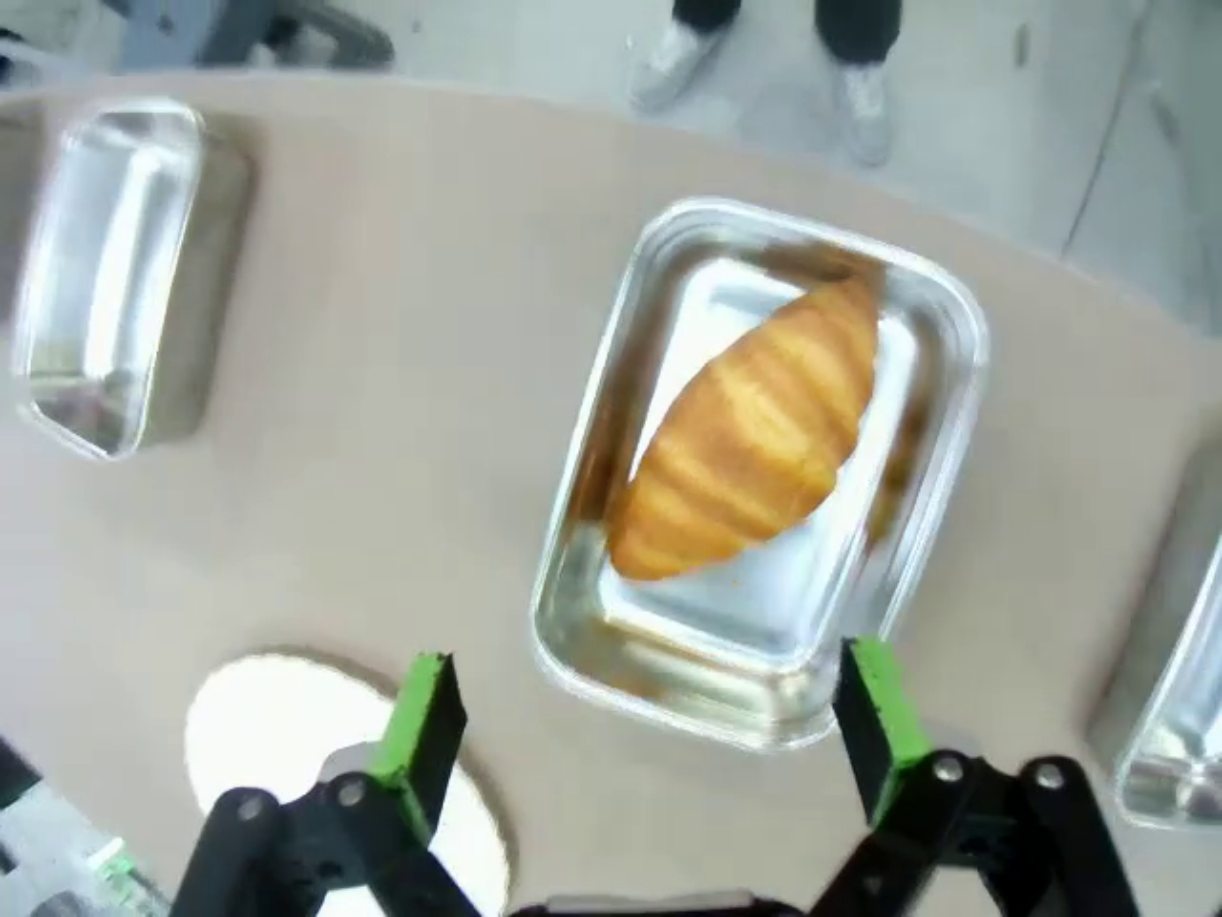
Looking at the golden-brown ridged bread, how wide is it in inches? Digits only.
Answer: 2.5
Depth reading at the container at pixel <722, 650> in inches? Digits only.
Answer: 11.6
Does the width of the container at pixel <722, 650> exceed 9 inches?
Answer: no
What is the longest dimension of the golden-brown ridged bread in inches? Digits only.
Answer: 5.5
